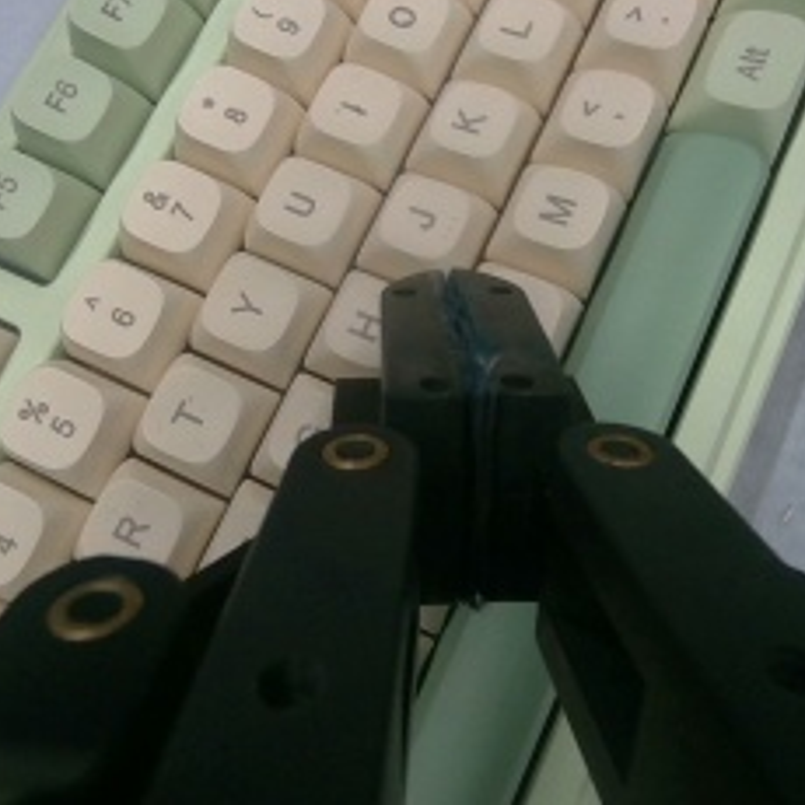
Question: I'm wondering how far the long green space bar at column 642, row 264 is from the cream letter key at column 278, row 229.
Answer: Close to 5.7 centimetres.

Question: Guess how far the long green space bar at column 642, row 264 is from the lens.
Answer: That's 11.4 centimetres.

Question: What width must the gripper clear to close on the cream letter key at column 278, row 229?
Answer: Best guess: 1.7 centimetres.

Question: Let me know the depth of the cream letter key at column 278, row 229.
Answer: That's 12.1 centimetres.

